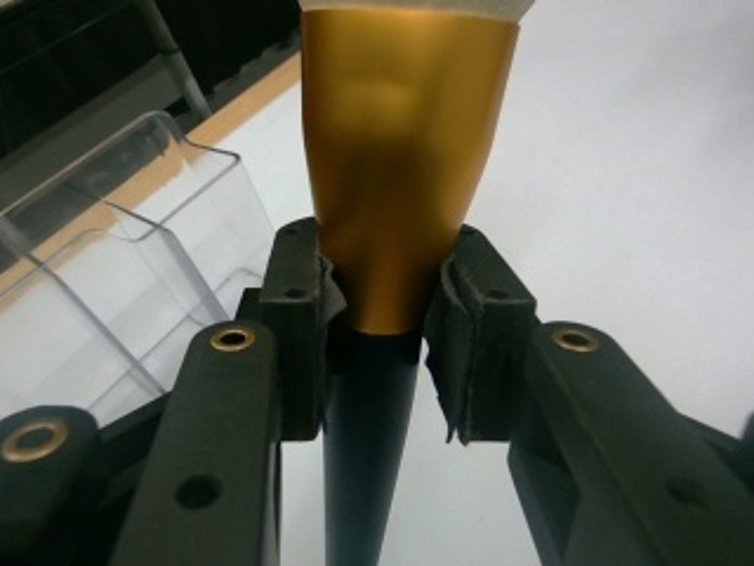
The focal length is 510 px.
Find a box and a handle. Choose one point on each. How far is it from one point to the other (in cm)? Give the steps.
Box: at (76, 293), depth ≈ 17.4 cm
Handle: at (375, 390), depth ≈ 10.1 cm
Difference across the image ≈ 9.9 cm
Depth difference = 17.4 - 10.1 = 7.3 cm
Distance = √(difference across the image² + depth difference²) = √(9.9² + 7.3²) = 12.3 cm
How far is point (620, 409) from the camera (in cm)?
6.2
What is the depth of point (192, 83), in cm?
179.2
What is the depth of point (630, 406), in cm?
6.2
